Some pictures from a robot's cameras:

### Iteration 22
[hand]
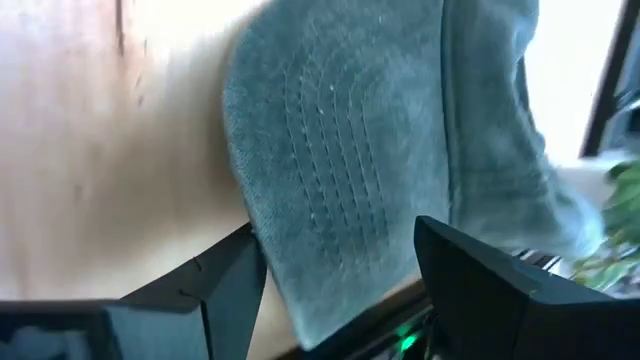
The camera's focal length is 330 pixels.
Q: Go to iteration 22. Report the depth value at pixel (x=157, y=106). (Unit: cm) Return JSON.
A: {"answer_cm": 9.1}
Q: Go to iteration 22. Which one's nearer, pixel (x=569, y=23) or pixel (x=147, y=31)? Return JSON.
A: {"answer": "pixel (x=147, y=31)"}

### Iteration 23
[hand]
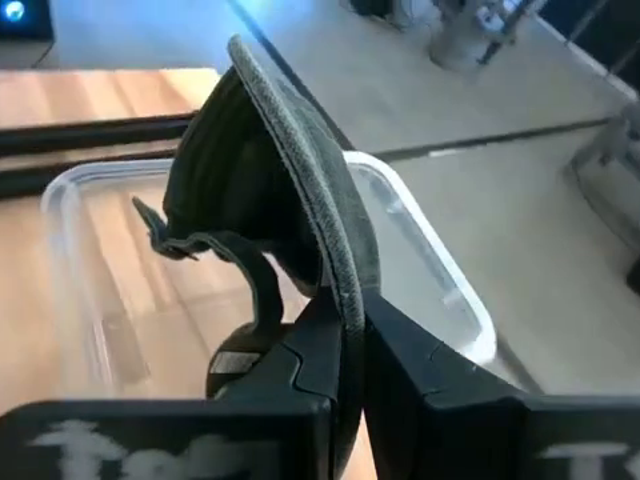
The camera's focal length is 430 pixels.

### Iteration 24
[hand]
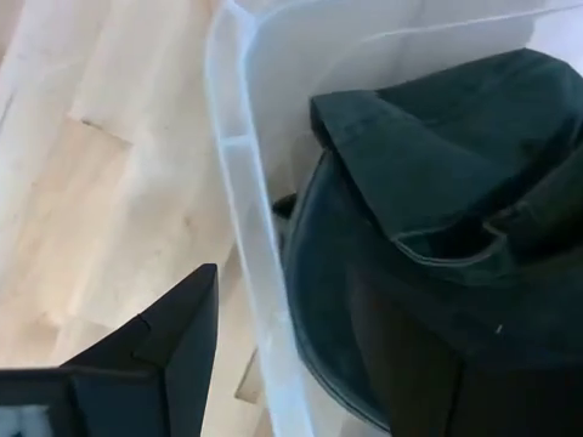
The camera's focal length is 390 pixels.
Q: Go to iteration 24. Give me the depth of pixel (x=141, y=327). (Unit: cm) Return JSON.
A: {"answer_cm": 6.7}

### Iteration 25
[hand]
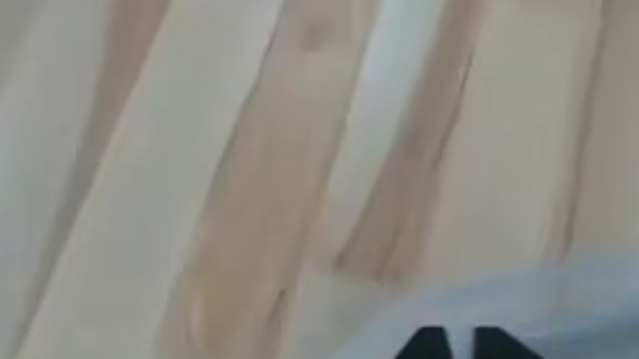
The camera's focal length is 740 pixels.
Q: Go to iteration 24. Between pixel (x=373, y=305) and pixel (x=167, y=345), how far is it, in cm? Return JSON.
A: {"answer_cm": 4.8}
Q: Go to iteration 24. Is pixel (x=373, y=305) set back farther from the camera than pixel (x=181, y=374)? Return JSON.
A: {"answer": true}
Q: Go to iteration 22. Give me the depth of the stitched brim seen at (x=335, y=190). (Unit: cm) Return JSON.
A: {"answer_cm": 12.0}
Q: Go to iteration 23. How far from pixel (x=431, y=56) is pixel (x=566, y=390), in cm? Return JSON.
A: {"answer_cm": 242.7}
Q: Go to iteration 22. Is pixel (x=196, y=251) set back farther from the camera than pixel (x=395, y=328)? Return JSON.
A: {"answer": false}
